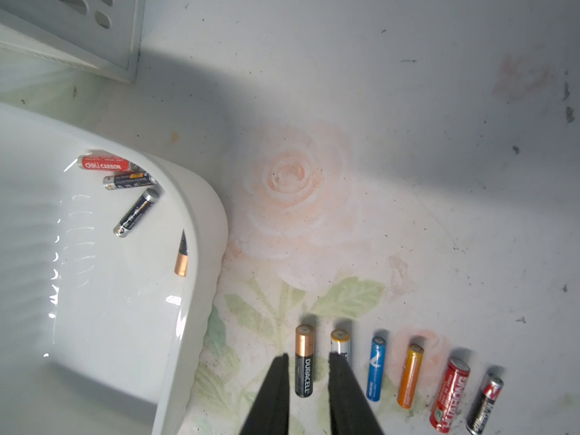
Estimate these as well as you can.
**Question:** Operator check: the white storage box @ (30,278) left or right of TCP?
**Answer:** left

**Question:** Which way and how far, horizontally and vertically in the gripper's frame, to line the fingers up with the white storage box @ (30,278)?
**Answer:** 8.4 inches to the left, then 1.7 inches down

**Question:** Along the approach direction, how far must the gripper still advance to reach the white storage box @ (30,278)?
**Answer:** approximately 3.8 inches

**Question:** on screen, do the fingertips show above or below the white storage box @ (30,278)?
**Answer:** below

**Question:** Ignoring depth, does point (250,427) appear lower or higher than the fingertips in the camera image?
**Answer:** lower

